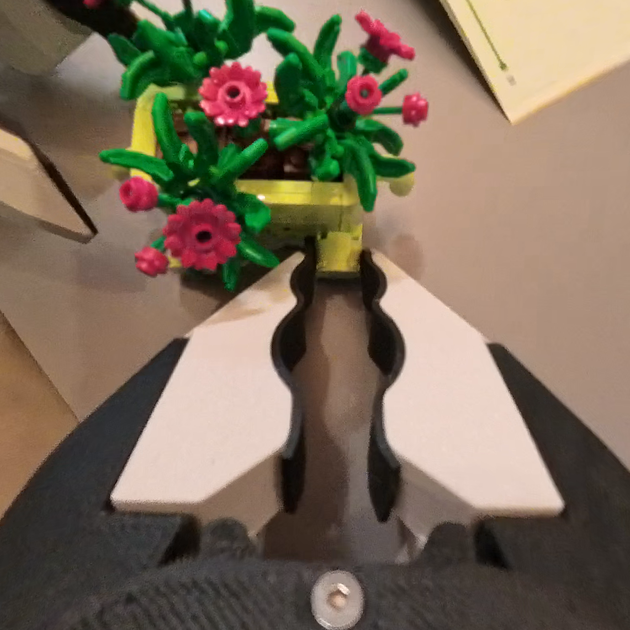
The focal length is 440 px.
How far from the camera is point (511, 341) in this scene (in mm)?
148

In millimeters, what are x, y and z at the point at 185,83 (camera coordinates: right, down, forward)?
(-32, -59, 111)

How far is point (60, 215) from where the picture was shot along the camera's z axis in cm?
12.2

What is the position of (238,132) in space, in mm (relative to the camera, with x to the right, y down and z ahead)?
(-17, -42, 101)

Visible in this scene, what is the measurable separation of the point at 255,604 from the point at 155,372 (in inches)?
1.91

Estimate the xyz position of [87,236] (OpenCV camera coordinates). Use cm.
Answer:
(-6.3, -2.3, 12.8)

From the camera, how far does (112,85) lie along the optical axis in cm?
17.3

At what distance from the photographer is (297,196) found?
0.366ft

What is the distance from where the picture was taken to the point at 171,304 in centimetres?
15.5

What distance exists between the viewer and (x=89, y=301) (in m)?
0.156

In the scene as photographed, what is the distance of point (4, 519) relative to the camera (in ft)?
0.218

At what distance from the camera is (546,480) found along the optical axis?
0.217ft

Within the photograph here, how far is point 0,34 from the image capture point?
0.158 metres
